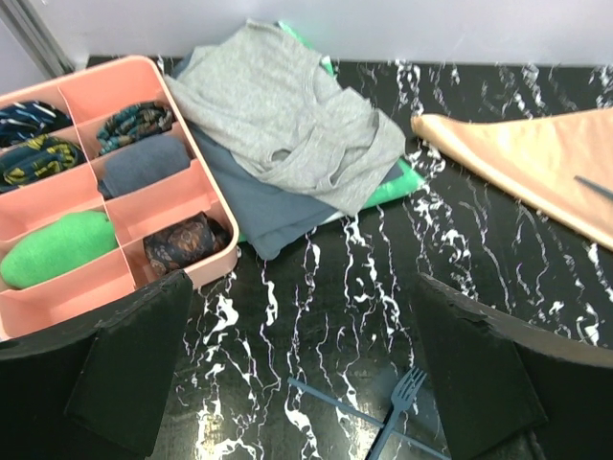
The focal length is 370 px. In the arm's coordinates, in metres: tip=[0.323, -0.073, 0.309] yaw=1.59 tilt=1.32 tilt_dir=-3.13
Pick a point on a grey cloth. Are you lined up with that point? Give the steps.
Grey cloth: at (307, 136)
Where the gripper would land if lowered vertically: (289, 367)
Gap right in the picture ≈ 0.013 m
Gap up in the picture ≈ 0.270 m
Picture right, in the arm's axes = (cos(yaw), sin(yaw)) = (cos(1.59), sin(1.59)) = (-0.019, 1.000)
Picture up, in the arm's axes = (-sin(yaw), cos(yaw)) = (-1.000, -0.019)
Move = gap right · picture right + gap up · picture up = 0.013 · (-0.019, 1.000) + 0.270 · (-1.000, -0.019) = (-0.270, 0.008) m
Target = tip + move = (0.323, -0.073) + (-0.270, 0.008) = (0.053, -0.065) m
Length of the move = √((-0.270)² + 0.008²) = 0.270 m
Lined up (within 0.02 m)? 0.270 ≥ 0.02, so no
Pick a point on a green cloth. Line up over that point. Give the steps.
Green cloth: at (81, 237)
Where the gripper would land if lowered vertically: (289, 367)
Gap right in the picture ≈ -0.216 m
Gap up in the picture ≈ 0.111 m
Picture right, in the arm's axes = (cos(yaw), sin(yaw)) = (cos(1.59), sin(1.59)) = (-0.019, 1.000)
Picture up, in the arm's axes = (-sin(yaw), cos(yaw)) = (-1.000, -0.019)
Move = gap right · picture right + gap up · picture up = -0.216 · (-0.019, 1.000) + 0.111 · (-1.000, -0.019) = (-0.107, -0.218) m
Target = tip + move = (0.323, -0.073) + (-0.107, -0.218) = (0.216, -0.291) m
Length of the move = √((-0.107)² + (-0.218)²) = 0.243 m
Lined up before the move (within 0.02 m)? 0.243 ≥ 0.02, so no
